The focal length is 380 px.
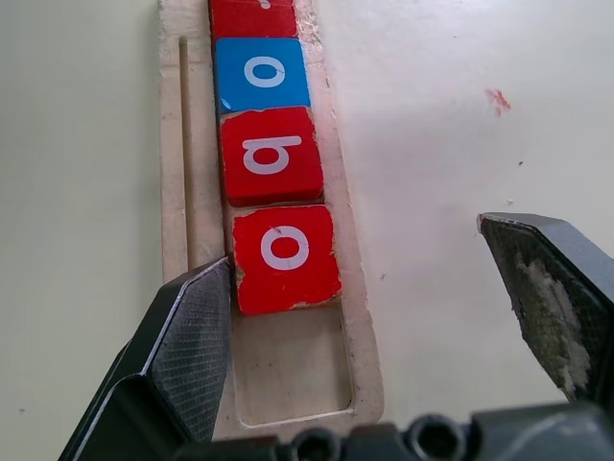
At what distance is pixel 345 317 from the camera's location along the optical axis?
0.382ft

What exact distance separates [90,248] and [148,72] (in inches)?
2.48

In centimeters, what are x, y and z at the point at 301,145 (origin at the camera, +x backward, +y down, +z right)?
(-12.2, -2.7, 0.0)

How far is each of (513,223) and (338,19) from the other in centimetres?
11.4

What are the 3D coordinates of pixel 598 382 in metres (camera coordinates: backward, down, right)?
(-0.063, 0.026, 0.050)

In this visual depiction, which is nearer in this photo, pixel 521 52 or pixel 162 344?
pixel 162 344

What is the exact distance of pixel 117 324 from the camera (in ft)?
0.352

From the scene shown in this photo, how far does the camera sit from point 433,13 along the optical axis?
166 millimetres

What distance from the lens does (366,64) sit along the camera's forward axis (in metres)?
0.150

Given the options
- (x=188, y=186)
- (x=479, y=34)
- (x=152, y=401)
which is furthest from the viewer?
(x=479, y=34)

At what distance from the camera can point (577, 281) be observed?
0.065 meters

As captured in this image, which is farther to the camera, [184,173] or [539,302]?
[184,173]

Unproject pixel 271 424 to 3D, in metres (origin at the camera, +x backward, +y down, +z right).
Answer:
(-0.104, 0.054, -0.008)

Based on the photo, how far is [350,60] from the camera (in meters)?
0.149

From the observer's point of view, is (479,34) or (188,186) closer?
(188,186)

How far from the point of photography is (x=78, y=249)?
0.111 m

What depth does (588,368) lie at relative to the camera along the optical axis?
6.5 cm

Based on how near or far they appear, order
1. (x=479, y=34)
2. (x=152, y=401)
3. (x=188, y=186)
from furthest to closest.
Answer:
(x=479, y=34)
(x=188, y=186)
(x=152, y=401)

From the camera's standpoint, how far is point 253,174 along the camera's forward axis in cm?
11.6

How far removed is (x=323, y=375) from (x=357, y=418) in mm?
16

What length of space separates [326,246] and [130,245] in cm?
5.9

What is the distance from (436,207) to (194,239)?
0.280 feet

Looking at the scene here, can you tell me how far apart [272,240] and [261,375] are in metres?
0.039
